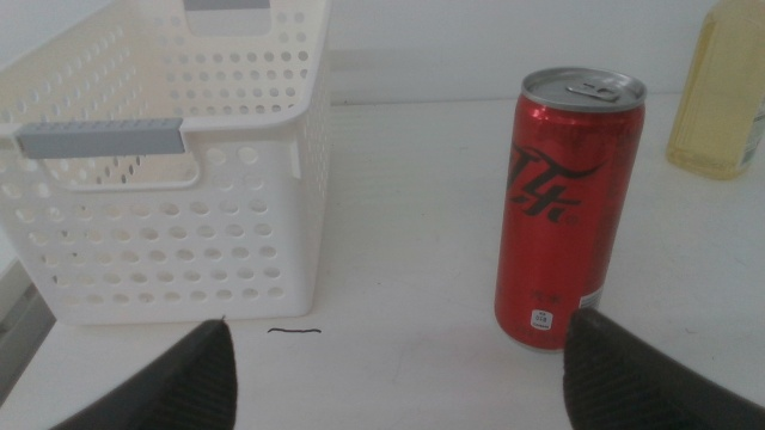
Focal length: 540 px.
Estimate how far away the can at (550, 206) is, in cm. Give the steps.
Real span: about 5.2 cm
Endpoints: (505, 199), (620, 218)
Span in pixels = sqrt((620 - 505)^2 + (218 - 199)^2) = 117 px
Depth = focal length * real span / span in pixels = 540 * 5.2 / 117 = 24.0 cm
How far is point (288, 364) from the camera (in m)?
0.30
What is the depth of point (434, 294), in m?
0.35
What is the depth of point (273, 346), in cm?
31.4
